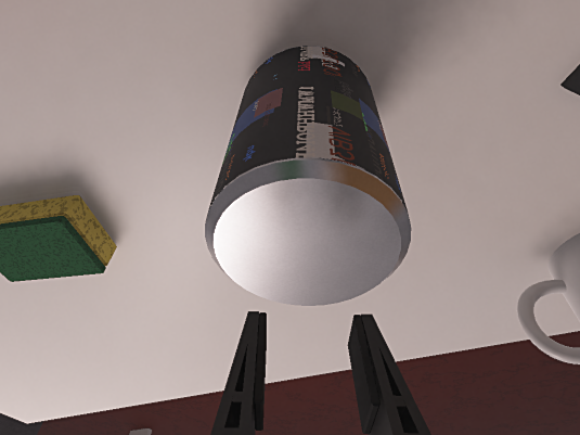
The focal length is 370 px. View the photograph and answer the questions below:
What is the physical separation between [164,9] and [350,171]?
5.42 inches

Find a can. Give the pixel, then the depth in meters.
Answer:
[308,184], 0.111 meters

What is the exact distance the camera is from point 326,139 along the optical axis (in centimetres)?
11.9

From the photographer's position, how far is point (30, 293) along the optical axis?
1.154 ft

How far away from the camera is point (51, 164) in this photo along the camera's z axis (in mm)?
244

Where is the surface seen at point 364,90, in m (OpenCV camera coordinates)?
(0.034, -0.058, 0.169)

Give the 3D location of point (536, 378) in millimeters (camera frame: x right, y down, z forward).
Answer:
(1279, 836, 1974)

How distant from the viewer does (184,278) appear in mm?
324

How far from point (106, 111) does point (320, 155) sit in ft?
0.54

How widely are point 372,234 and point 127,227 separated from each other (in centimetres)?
22.3

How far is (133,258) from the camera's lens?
1.012 ft

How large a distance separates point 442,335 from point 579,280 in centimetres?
14.0

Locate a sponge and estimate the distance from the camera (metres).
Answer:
[41, 239], 0.252 metres

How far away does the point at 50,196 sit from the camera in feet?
0.87

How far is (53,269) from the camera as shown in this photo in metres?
0.28

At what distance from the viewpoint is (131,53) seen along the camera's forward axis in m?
0.19
